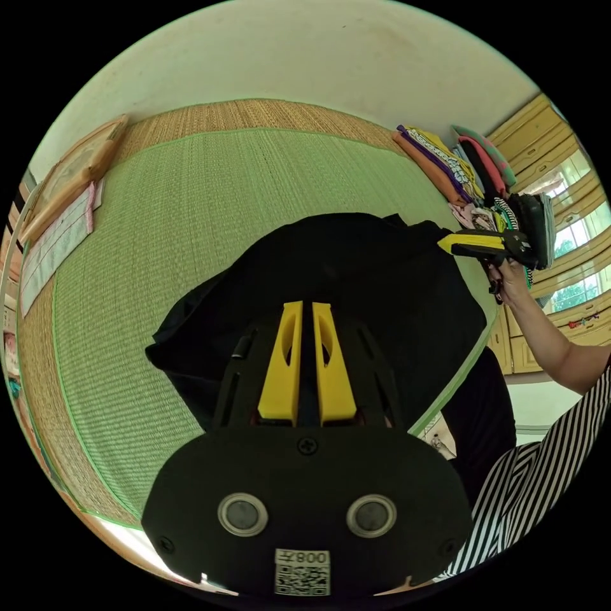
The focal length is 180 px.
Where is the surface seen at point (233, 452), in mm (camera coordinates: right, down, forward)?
(-23, 45, 43)

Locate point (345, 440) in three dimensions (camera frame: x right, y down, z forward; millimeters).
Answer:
(12, 42, 48)

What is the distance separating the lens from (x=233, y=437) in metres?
0.047

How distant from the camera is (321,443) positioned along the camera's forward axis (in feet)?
0.155

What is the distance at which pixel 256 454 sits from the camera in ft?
0.142

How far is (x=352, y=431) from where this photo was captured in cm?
5.0

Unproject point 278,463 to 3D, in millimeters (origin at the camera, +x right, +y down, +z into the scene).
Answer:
(-9, 46, 41)

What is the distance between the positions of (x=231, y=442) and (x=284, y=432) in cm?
1.8

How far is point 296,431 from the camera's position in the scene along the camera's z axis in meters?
0.050

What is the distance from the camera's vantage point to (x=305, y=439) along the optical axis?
0.159ft

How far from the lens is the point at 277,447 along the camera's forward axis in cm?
4.6

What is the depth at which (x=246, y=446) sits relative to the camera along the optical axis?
4.5 cm

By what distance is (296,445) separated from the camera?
0.152 feet
